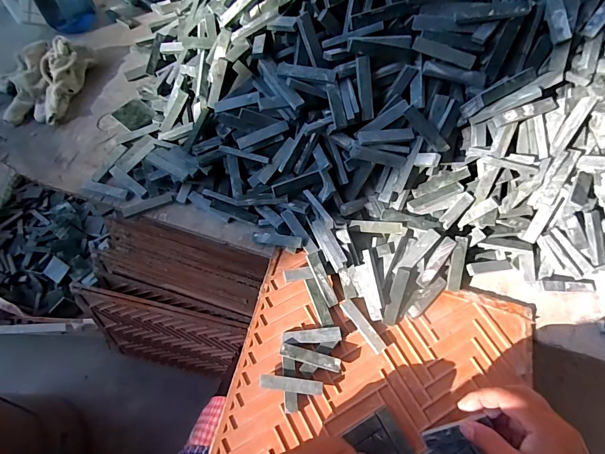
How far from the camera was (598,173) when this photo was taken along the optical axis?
0.399 metres

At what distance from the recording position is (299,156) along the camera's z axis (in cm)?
40.6

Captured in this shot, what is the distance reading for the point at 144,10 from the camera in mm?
546

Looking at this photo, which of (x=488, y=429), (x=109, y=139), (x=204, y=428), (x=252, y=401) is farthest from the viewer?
(x=109, y=139)

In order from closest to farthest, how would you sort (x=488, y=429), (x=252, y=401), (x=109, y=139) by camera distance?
(x=488, y=429) < (x=252, y=401) < (x=109, y=139)

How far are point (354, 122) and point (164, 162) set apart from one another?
0.231 m

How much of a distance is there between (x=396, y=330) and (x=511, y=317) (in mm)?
127

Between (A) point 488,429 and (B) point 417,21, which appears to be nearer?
(A) point 488,429

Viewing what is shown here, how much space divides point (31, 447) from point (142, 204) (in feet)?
1.238

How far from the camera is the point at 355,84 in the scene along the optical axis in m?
0.370

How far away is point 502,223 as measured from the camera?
1.410ft

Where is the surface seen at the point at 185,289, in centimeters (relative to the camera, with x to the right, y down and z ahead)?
(-19.5, 10.3, 55.4)

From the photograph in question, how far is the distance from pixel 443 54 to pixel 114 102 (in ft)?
1.356

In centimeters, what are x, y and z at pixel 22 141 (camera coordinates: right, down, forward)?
(-35.9, -11.0, 40.7)

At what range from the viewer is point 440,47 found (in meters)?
0.352

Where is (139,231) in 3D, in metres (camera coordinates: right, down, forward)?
(-0.280, 0.007, 0.566)

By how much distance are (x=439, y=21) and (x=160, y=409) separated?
2.663ft

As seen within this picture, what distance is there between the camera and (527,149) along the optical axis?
0.391 m

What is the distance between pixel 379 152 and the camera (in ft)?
1.226

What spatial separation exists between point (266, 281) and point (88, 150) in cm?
28.8

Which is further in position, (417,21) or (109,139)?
(109,139)

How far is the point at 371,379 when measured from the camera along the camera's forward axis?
0.368m

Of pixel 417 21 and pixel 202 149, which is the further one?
pixel 202 149
